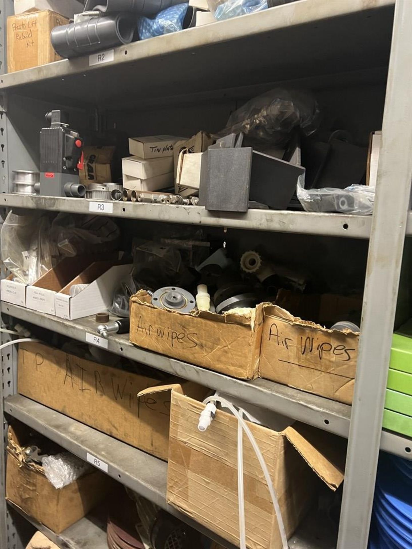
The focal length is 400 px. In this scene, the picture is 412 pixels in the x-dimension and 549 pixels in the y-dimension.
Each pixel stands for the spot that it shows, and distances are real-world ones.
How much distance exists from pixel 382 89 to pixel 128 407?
3.62ft

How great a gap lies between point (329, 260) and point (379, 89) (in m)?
0.47

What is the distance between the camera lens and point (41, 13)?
1.15 meters

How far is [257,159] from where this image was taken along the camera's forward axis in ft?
2.53

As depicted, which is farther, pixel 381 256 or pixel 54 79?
pixel 54 79

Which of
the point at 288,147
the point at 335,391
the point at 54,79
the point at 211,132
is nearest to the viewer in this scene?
the point at 335,391

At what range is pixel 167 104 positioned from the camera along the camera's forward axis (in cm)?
141

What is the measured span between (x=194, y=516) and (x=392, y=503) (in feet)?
1.45

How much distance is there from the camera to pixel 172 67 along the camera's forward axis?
40.4 inches

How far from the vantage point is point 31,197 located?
1.17m

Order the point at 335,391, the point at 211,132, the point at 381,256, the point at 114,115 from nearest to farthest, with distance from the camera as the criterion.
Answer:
the point at 381,256 < the point at 335,391 < the point at 211,132 < the point at 114,115

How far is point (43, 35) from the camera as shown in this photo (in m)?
1.15

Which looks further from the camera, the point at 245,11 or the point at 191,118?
the point at 191,118

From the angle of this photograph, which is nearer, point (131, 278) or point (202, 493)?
point (202, 493)

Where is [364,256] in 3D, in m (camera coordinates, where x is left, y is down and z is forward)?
(-0.44, -0.05, 1.10)

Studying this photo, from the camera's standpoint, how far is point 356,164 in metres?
0.89

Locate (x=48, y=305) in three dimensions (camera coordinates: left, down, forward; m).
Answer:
(0.48, 0.09, 1.22)

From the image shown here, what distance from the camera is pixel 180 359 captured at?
3.03 feet

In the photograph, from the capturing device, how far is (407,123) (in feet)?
1.95

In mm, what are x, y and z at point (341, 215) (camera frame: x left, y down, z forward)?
(-230, -100, 676)

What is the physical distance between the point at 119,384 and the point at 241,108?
32.4 inches

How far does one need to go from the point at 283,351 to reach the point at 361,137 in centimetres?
64

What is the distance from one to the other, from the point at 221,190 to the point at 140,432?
0.75 m
